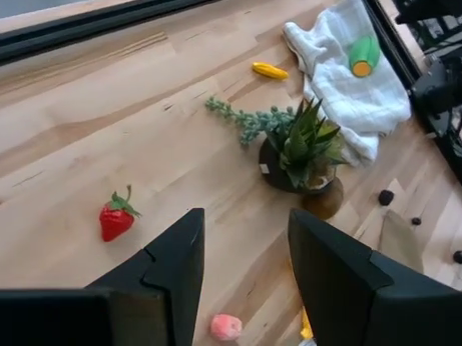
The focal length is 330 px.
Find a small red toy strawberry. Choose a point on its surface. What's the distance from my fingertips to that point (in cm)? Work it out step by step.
Where the fingertips would meet: pixel (252, 225), depth ≈ 11.0 cm
Small red toy strawberry: pixel (118, 212), depth ≈ 30.1 cm
Forward = object depth - fingertip depth = 30.1 - 11.0 = 19.1 cm
Right of the fingertips ≈ -10.7 cm
Down from the fingertips ≈ 2.2 cm
Straight-line distance = sqrt(forward^2 + right^2 + down^2) = sqrt(19.1^2 + (-10.7)^2 + 2.2^2) = 22.0 cm
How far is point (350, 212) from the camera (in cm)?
50.6
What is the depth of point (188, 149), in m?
0.388
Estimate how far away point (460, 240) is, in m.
0.660
